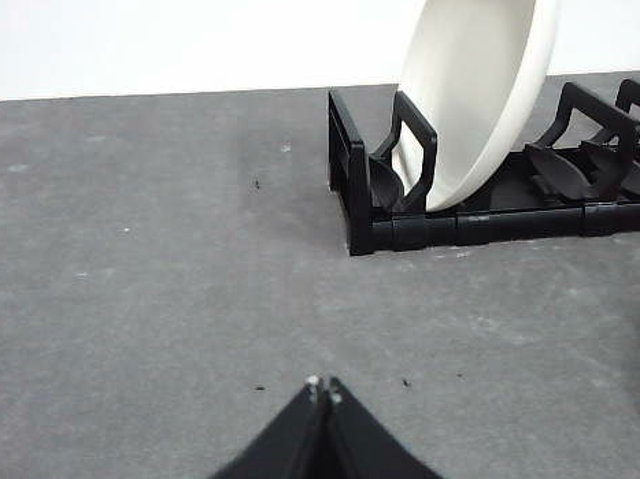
Input: Work out how far the point at 466,86 is from the camera's viewpoint. Answer in centimetres. Number only.
Output: 45.1
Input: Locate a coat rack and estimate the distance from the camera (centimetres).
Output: Can't see any coat rack
Input: Is the separation between the rack at 492,226 and the camera under 20cm? (Y/N)
Output: N
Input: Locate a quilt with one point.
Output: Not visible
